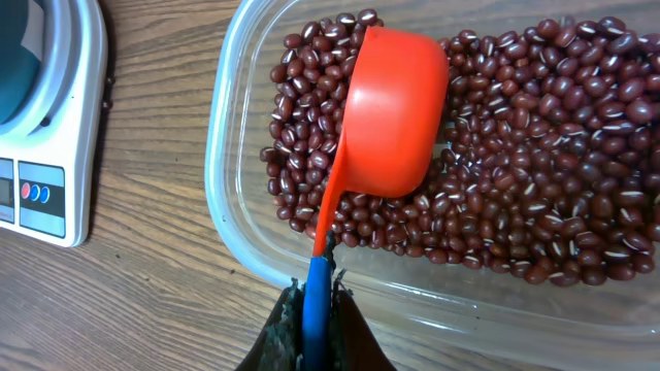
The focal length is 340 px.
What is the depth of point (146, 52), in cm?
25.3
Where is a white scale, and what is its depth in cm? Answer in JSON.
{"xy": [46, 150], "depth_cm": 25.9}
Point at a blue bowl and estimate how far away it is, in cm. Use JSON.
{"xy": [28, 53], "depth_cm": 22.2}
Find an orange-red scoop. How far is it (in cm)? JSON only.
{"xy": [397, 91], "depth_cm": 10.4}
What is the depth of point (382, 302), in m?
0.168
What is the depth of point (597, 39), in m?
0.111
